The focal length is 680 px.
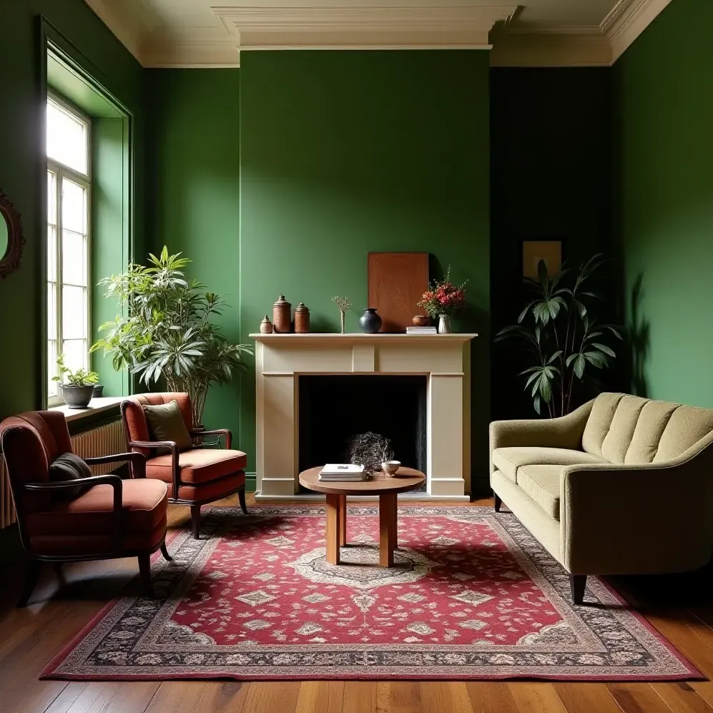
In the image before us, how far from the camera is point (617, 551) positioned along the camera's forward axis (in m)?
3.15

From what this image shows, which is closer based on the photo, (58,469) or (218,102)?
(58,469)

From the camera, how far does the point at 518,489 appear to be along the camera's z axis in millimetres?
4190

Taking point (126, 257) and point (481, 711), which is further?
point (126, 257)

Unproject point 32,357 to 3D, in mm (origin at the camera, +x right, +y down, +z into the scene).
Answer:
(-1960, 5, 4117)

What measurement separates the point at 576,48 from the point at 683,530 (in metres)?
4.37

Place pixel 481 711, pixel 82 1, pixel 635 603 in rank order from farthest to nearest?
pixel 82 1 > pixel 635 603 > pixel 481 711

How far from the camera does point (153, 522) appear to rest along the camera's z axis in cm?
333

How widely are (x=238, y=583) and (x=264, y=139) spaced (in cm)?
364

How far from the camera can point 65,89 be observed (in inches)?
200

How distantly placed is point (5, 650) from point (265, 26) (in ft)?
15.7

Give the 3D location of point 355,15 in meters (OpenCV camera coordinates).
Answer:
(-0.01, -2.72, 5.42)

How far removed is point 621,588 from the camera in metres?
3.45

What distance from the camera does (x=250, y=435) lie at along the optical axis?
571 cm

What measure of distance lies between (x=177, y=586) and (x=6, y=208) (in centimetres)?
224

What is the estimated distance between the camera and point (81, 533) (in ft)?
10.6

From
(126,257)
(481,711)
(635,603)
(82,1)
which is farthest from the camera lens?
(126,257)

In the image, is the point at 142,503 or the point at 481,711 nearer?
the point at 481,711

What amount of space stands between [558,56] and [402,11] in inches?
57.4

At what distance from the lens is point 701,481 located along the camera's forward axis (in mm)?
3186

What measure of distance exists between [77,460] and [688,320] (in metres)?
3.84

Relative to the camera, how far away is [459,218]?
5.60 metres

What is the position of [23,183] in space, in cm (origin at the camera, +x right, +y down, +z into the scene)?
(-195, -102, 400)
